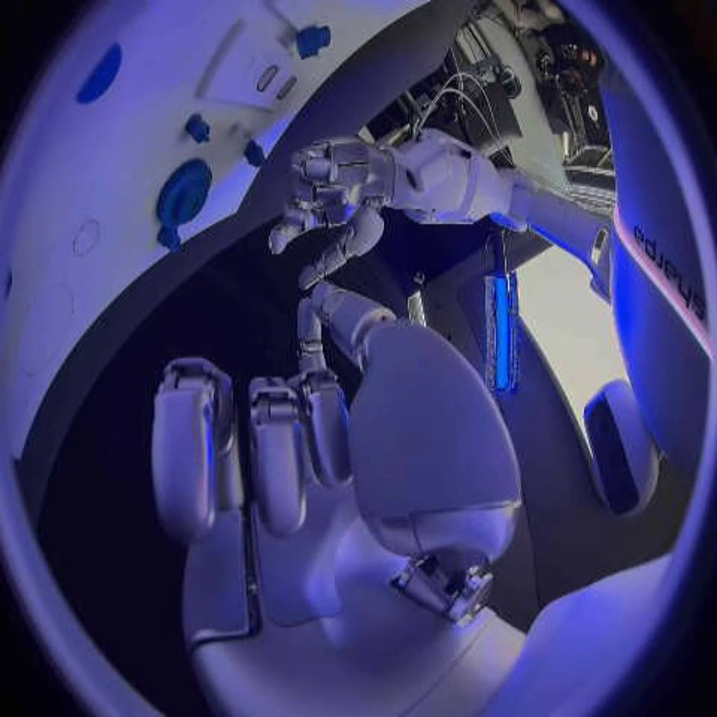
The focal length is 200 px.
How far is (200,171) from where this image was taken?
118 mm

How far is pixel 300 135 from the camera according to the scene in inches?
9.80

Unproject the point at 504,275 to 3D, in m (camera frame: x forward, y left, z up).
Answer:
(0.586, -0.544, 0.235)

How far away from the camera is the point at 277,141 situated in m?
0.21

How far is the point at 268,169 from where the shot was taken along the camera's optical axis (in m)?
0.26

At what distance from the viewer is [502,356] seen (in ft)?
1.99

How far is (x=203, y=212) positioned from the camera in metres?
0.19

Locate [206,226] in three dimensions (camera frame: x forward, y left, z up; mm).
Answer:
(225, 215, 154)

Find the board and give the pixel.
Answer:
(90, 179)

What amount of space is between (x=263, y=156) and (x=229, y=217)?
146mm

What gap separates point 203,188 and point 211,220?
11.3cm

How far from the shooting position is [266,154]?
216 millimetres

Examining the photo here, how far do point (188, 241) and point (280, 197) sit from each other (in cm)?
30.5

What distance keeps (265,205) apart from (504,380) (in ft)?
2.81

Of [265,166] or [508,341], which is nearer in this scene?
[265,166]

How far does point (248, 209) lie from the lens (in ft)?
1.09
